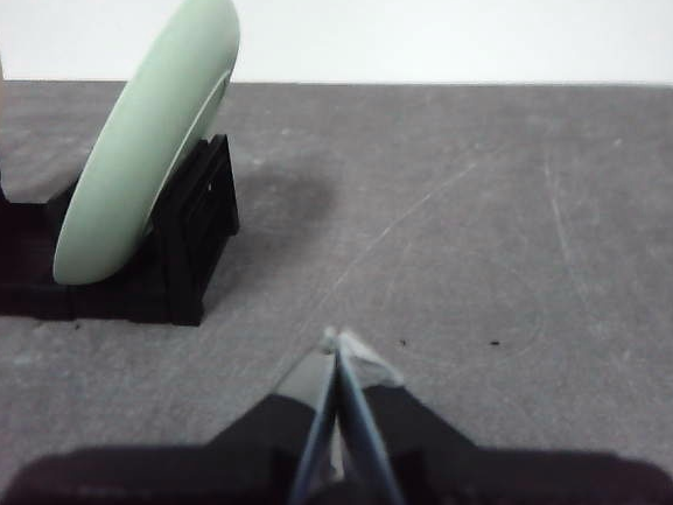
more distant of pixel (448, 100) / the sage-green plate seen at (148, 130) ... pixel (448, 100)
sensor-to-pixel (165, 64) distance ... 24 cm
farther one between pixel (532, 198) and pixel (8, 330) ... pixel (532, 198)
